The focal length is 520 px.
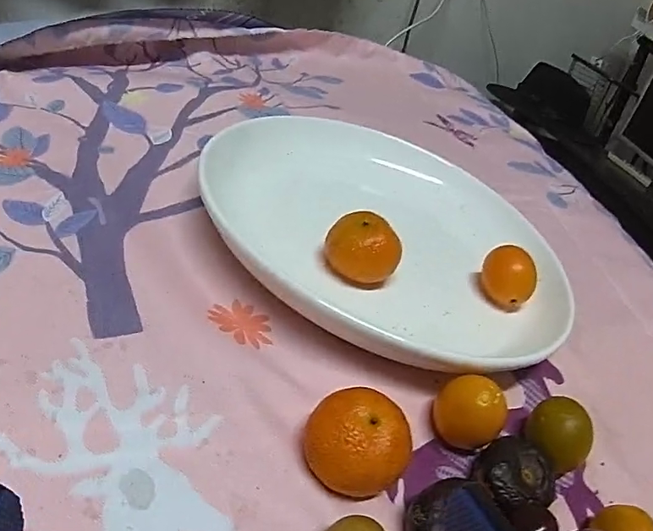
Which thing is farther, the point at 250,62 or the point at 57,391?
the point at 250,62

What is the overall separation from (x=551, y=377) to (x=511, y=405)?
0.170ft

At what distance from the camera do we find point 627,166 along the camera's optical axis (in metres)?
1.20

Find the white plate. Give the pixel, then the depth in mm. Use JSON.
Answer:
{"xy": [282, 170], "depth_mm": 371}

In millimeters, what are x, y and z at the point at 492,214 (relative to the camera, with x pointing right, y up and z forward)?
(136, 44, 409)

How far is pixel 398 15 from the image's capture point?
119.5 centimetres

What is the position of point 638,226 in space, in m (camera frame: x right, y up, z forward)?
(0.730, 0.118, 1.057)

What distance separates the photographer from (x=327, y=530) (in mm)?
172

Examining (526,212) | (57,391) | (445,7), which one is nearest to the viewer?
(57,391)

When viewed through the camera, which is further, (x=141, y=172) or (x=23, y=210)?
(x=141, y=172)

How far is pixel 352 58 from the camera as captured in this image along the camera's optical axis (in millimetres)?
685

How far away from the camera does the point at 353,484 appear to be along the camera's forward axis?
0.19 meters

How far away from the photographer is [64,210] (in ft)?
0.91

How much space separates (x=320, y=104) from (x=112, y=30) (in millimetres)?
225

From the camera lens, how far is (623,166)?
1.20 m

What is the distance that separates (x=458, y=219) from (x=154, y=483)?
1.045 feet

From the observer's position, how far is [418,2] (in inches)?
46.78

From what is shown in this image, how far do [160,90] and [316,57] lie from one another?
28.5 centimetres
